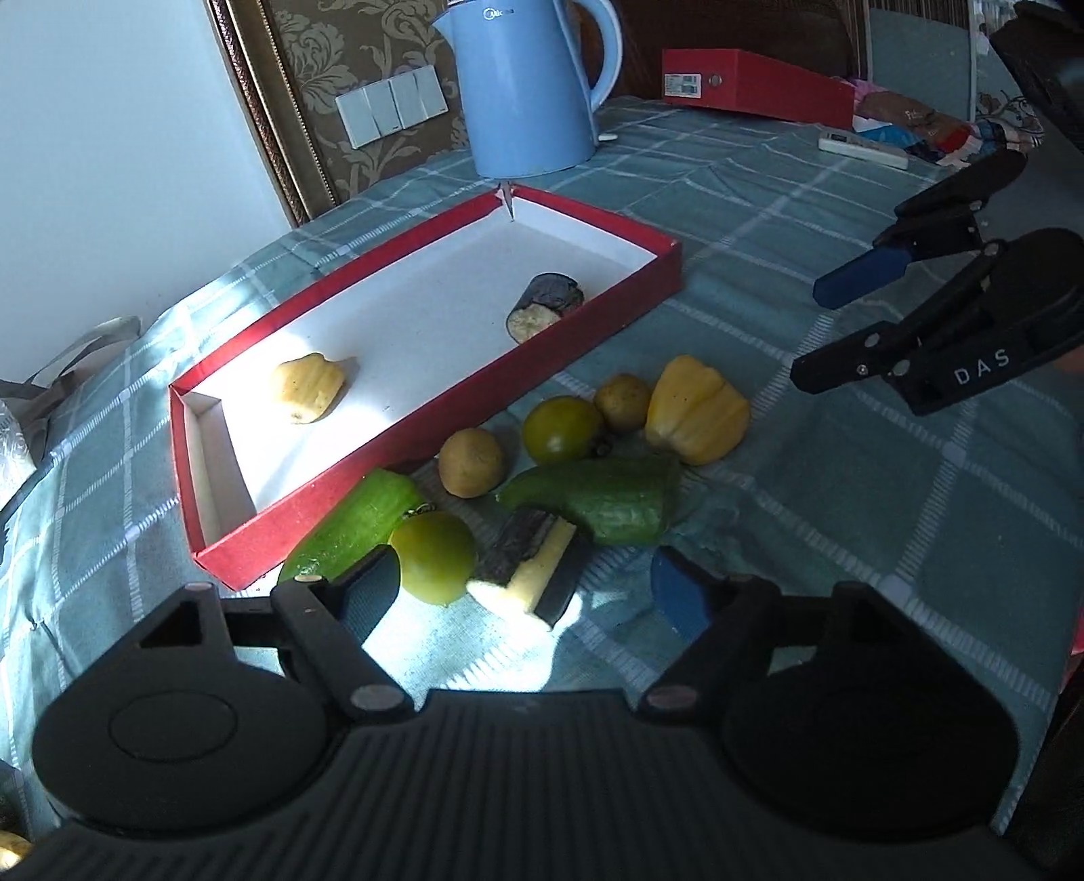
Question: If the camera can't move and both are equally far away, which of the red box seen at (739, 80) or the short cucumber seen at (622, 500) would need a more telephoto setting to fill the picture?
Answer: the short cucumber

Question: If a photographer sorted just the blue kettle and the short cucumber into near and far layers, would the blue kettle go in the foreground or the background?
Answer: the background

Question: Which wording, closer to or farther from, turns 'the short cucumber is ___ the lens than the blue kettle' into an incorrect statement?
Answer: farther from

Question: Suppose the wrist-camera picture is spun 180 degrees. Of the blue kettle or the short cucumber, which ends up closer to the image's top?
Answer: the short cucumber

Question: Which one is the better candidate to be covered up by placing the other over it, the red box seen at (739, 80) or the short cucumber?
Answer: the short cucumber

